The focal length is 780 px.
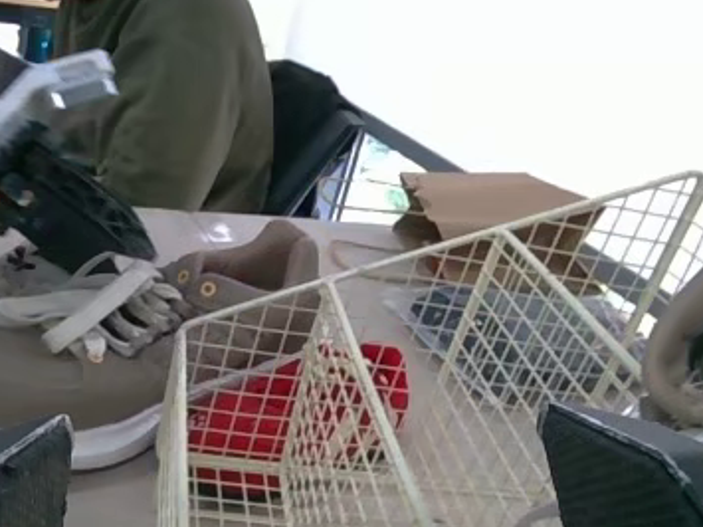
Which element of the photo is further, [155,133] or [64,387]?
[155,133]

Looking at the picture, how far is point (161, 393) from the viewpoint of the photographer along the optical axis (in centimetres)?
41.3

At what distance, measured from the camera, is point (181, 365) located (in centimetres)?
34.2

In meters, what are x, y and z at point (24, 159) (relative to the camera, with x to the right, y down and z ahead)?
(-0.172, -0.055, 0.394)

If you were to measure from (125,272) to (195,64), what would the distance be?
54.6cm

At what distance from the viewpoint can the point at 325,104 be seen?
1.067m

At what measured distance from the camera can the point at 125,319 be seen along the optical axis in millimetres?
407

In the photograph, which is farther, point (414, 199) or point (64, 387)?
point (414, 199)

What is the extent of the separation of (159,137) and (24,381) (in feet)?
1.785

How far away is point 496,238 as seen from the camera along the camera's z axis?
1.144 ft

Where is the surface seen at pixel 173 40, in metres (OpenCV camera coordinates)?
(-0.207, -0.255, 0.897)

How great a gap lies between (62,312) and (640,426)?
36.0 cm

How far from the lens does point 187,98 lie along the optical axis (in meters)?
0.897

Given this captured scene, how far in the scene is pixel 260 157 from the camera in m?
0.963

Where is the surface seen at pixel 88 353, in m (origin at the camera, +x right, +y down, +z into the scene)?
(-0.138, 0.047, 0.388)

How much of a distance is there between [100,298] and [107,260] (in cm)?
2.4

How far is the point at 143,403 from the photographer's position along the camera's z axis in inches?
16.04

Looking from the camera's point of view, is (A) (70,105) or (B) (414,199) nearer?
(A) (70,105)

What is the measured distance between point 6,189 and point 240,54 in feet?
1.920

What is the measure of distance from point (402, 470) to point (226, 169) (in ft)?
2.444

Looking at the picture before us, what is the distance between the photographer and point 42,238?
0.405 m
